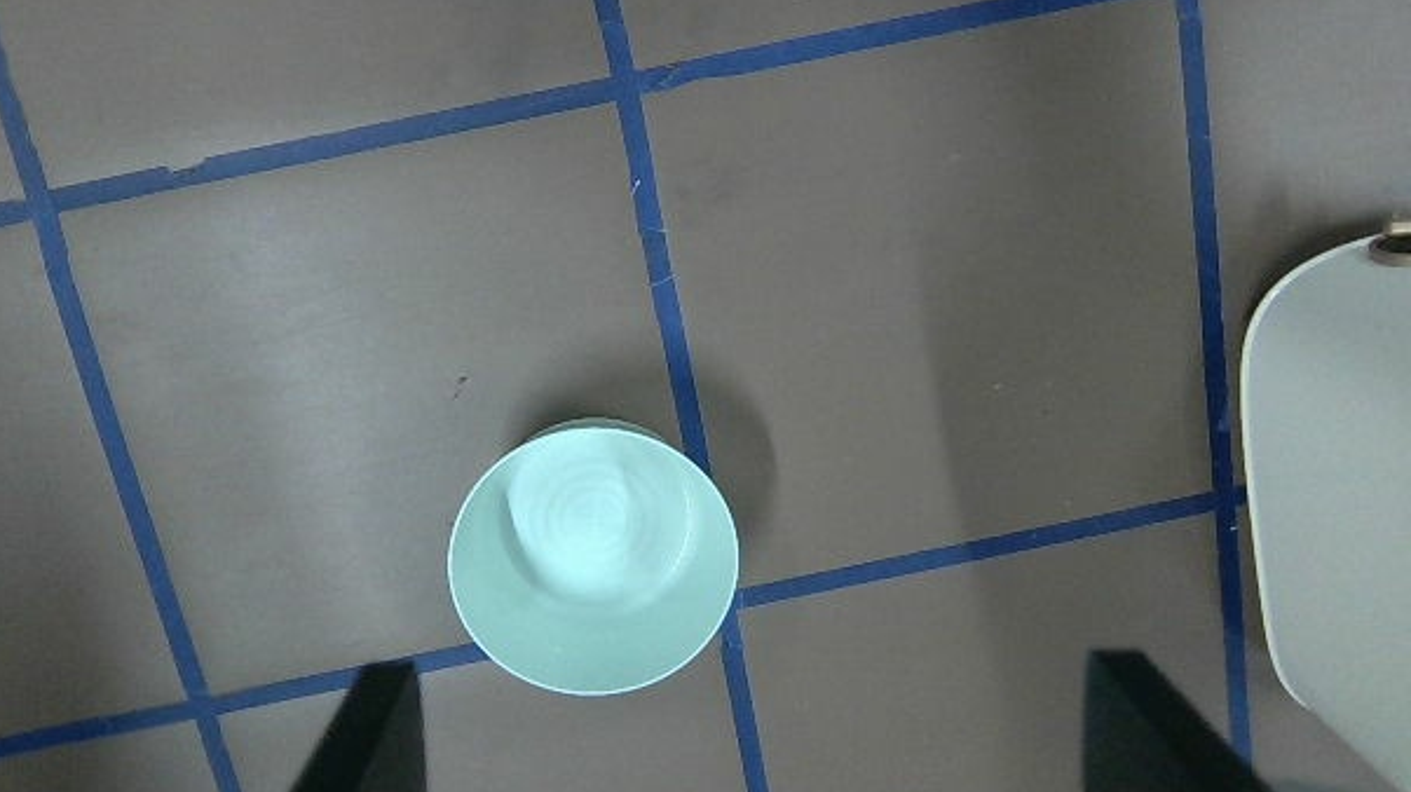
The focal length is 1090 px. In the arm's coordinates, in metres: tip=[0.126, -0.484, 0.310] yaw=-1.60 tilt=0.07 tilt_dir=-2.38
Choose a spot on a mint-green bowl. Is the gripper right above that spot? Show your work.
Mint-green bowl: pixel (596, 544)
Where the gripper would land: (659, 309)
Offset right in the image ≈ -0.031 m
Offset up in the image ≈ -0.107 m
Image right, in the arm's axes = (cos(yaw), sin(yaw)) = (cos(-1.60), sin(-1.60)) = (-0.029, -1.000)
Image up, in the arm's axes = (-sin(yaw), cos(yaw)) = (1.000, -0.029)
Move = offset right * image right + offset up * image up = -0.031 * (-0.029, -1.000) + (-0.107) * (1.000, -0.029) = (-0.106, 0.034) m
Goal = tip + move = (0.126, -0.484) + (-0.106, 0.034) = (0.020, -0.450) m
Length of the move = sqrt((-0.106)^2 + 0.034^2) = 0.111 m
Lined up (within 0.02 m)? 0.111 >= 0.02, so no
